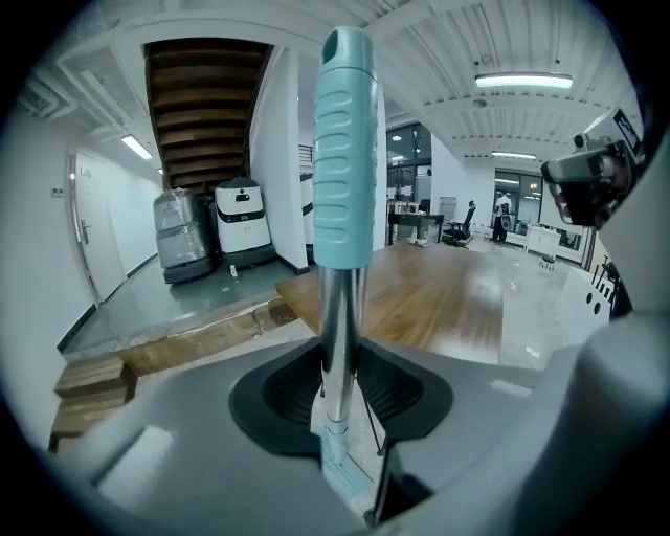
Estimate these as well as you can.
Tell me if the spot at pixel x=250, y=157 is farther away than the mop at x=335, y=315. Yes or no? Yes.
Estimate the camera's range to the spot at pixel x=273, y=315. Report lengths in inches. Close to 47.5 in.
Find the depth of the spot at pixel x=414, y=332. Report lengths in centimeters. 30.0 cm, roughly.
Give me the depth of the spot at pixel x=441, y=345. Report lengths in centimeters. Roughly 25.5 cm.
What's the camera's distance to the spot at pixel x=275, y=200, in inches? Somewhere near 62.9 in.
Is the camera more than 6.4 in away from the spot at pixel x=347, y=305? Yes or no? No.
